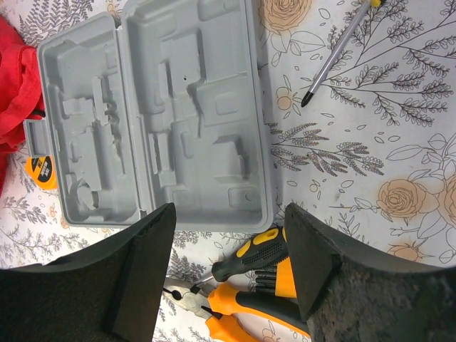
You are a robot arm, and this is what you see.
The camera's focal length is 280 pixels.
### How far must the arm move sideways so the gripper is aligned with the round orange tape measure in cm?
22.5 to the left

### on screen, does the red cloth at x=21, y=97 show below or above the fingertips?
Above

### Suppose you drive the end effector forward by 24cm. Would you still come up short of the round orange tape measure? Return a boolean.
False

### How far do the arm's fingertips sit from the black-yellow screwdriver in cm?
7.1

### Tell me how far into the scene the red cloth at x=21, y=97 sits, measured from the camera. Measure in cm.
33.7

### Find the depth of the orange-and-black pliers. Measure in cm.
23.6

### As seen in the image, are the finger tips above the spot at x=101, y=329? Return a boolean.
True

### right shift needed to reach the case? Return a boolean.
False

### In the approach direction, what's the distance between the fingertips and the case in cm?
12.0

